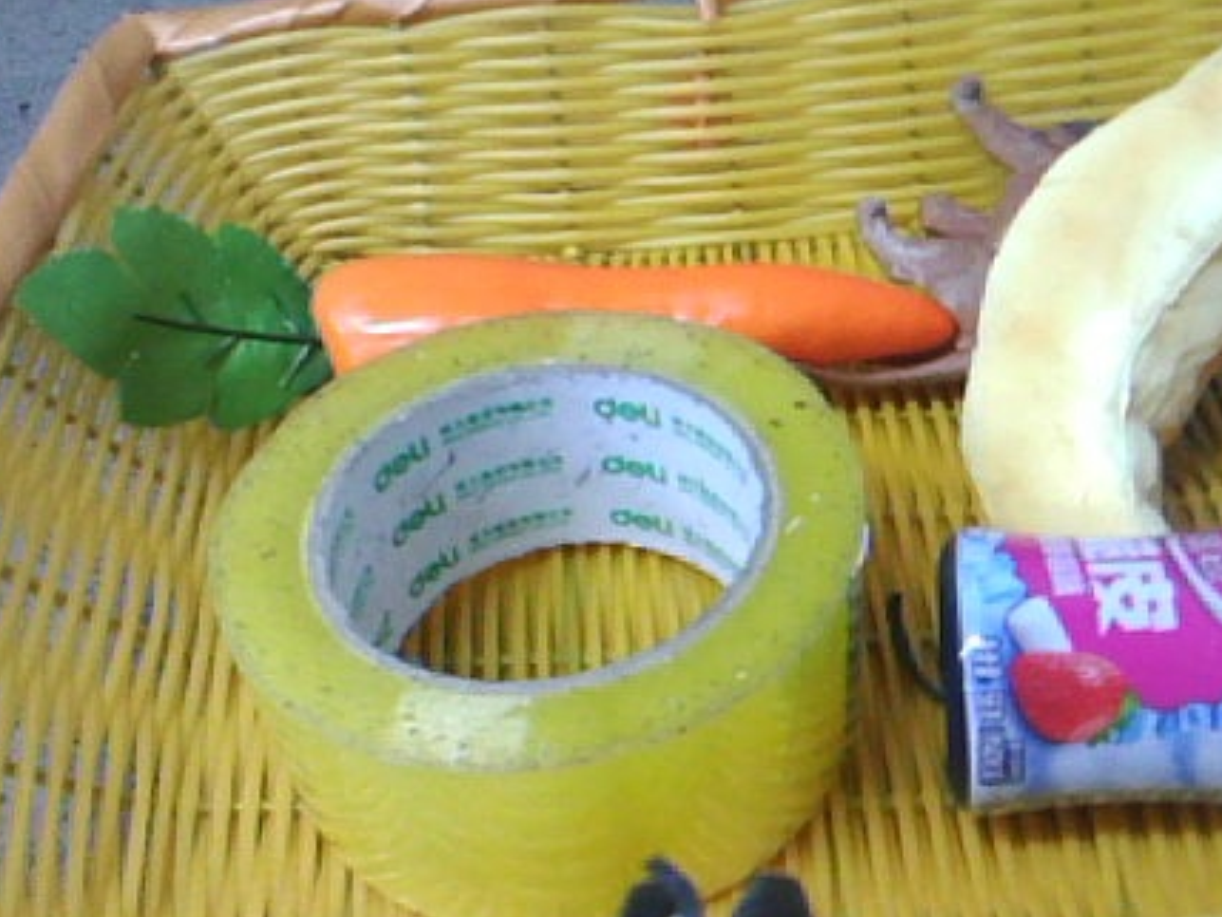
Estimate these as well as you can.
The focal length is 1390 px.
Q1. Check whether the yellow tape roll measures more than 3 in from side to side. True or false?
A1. true

